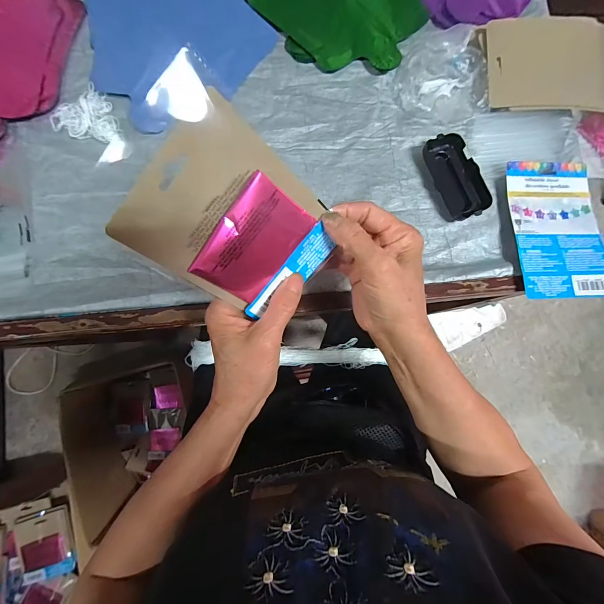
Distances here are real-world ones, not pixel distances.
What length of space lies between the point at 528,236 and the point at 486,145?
136 millimetres

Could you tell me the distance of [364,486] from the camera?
262 millimetres

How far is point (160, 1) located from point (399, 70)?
1.102ft

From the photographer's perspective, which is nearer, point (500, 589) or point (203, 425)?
point (500, 589)

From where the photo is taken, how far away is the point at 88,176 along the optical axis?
15.12 inches

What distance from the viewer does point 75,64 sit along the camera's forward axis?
410 mm

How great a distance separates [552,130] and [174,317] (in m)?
0.554

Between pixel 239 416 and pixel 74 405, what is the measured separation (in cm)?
68.3

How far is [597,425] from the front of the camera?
1116 millimetres

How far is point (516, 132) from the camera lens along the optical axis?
432mm

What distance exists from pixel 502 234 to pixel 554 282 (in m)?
0.084

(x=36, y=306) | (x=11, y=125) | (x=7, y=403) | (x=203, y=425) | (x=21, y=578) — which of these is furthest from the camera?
(x=7, y=403)

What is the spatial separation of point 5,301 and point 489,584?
509 millimetres

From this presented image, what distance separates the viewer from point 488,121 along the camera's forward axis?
1.385 ft

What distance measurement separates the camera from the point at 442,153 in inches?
16.38

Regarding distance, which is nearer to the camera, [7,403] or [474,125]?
[474,125]

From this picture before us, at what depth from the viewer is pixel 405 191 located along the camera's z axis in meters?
0.419

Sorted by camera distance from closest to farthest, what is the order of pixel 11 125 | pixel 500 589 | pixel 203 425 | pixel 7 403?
pixel 500 589 < pixel 203 425 < pixel 11 125 < pixel 7 403

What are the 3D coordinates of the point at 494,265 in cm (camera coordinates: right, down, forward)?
(24.6, -4.6, 40.5)

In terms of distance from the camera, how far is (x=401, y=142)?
0.427 metres

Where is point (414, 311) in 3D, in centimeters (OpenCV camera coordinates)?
(9.2, 0.8, 26.1)

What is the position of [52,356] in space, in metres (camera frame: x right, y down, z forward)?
(-0.788, 0.171, 1.003)

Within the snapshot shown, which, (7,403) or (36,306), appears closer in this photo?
(36,306)
